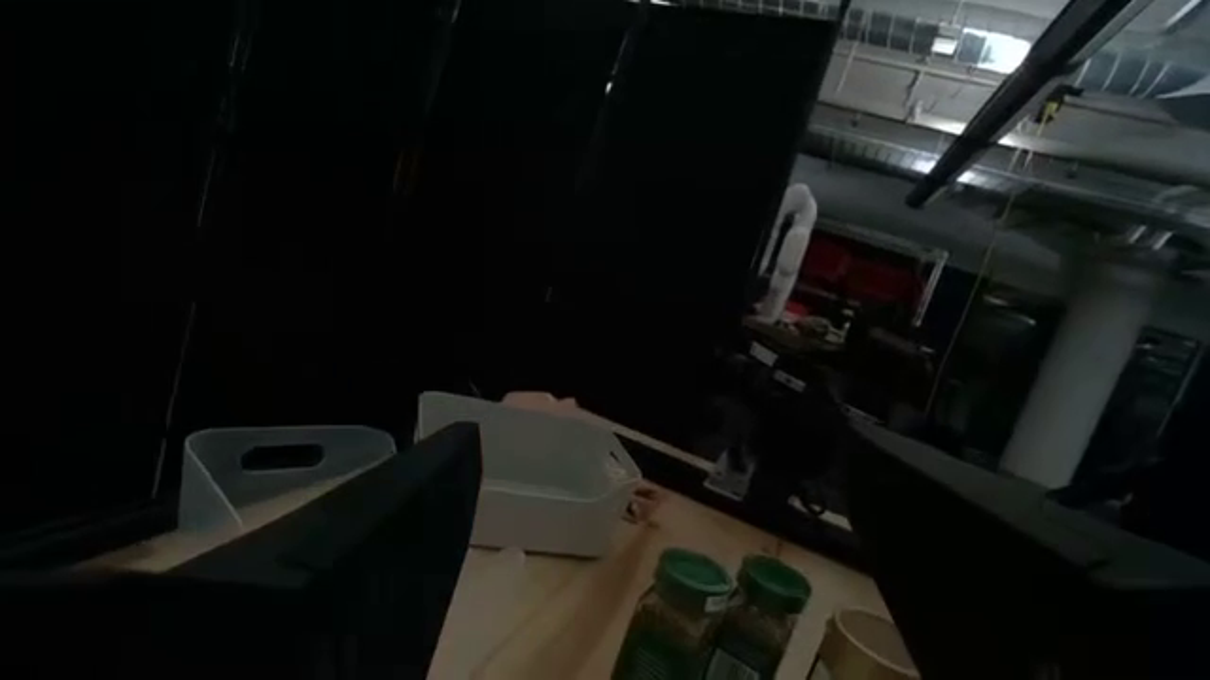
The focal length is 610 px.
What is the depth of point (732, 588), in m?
0.385
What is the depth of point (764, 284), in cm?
273.4
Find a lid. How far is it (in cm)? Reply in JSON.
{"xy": [776, 586], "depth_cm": 36.7}
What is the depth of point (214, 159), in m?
1.327
